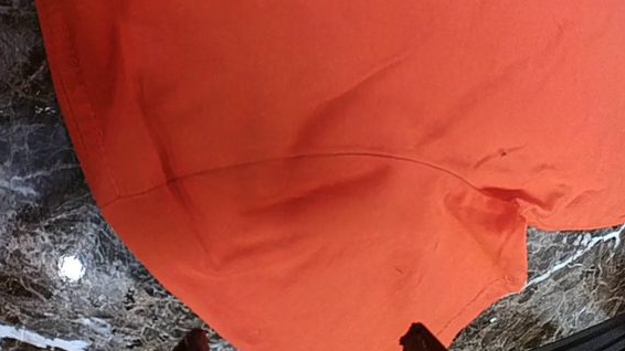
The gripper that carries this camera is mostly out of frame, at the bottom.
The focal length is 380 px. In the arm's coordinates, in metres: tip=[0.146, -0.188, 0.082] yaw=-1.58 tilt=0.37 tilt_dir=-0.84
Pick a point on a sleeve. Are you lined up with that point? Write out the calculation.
Sleeve: pixel (330, 210)
Going straight down, the gripper lands at: (262, 248)
Error right in the picture ≈ 0.030 m
Error up in the picture ≈ 0.013 m
Picture right, in the arm's axes = (cos(yaw), sin(yaw)) = (cos(-1.58), sin(-1.58)) = (-0.009, -1.000)
Picture up, in the arm's axes = (-sin(yaw), cos(yaw)) = (1.000, -0.009)
Move = error right × picture right + error up × picture up = 0.030 × (-0.009, -1.000) + 0.013 × (1.000, -0.009) = (0.013, -0.030) m
New position = tip + move = (0.146, -0.188) + (0.013, -0.030) = (0.159, -0.218) m
Distance to move = √(0.013² + (-0.030)²) = 0.033 m
Lined up (within 0.02 m)? 0.033 ≥ 0.02, so no
